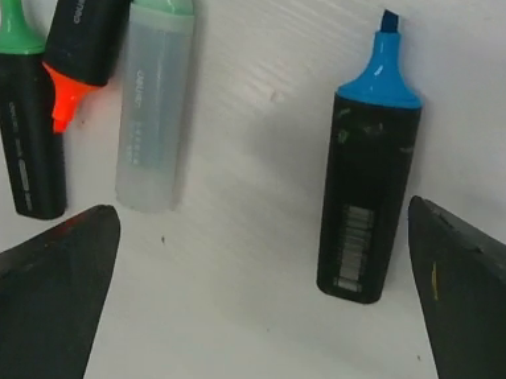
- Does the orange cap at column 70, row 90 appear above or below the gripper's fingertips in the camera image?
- Above.
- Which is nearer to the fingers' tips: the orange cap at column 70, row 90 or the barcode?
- The barcode.
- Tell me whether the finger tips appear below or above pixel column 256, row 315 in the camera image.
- Above.
